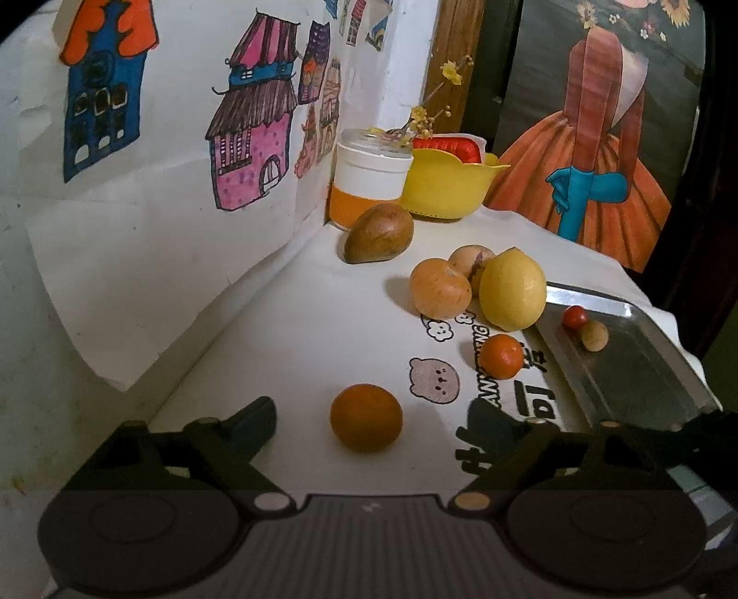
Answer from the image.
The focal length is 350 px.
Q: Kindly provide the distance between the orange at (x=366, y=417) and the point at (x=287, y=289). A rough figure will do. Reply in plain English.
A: Best guess: 14 centimeters.
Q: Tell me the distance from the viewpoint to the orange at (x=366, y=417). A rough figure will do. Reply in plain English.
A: Depth: 14 centimeters.
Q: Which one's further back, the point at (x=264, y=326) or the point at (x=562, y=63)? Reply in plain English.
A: The point at (x=562, y=63) is further.
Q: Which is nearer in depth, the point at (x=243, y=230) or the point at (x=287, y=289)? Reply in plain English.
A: The point at (x=243, y=230) is closest.
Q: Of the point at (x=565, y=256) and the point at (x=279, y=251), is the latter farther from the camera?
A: No
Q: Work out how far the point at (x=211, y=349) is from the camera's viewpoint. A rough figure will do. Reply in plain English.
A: It's roughly 19 centimeters from the lens.
